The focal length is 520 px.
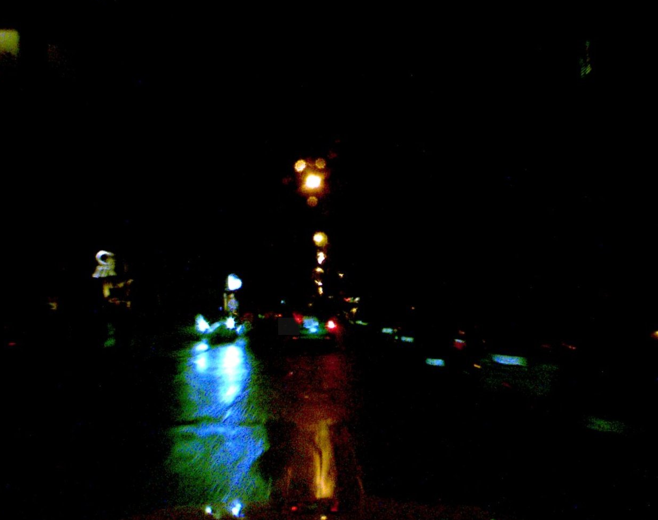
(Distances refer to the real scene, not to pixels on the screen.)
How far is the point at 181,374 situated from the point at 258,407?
14.0 ft

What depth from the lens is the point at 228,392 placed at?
922 cm

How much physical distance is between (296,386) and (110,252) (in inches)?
433

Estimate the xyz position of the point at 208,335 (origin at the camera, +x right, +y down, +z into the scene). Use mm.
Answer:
(-5940, 3636, 25094)

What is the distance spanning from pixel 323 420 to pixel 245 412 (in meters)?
1.22

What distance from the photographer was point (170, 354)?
16974mm

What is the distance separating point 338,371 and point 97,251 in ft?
35.4

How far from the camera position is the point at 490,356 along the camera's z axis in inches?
287

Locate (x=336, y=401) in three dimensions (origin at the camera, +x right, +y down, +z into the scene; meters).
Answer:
(0.13, 2.35, 8.62)

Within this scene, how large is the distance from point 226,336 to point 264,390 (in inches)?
646

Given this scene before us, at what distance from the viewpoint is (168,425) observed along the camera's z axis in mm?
6852

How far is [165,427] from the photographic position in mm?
6923

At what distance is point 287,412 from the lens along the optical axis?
25.0 ft

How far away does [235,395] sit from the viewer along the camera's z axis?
898 centimetres

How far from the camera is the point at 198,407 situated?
7.94m

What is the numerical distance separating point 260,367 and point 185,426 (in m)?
6.30

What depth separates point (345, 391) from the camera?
942 cm

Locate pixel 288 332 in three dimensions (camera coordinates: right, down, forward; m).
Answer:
(-1.53, 2.65, 19.13)
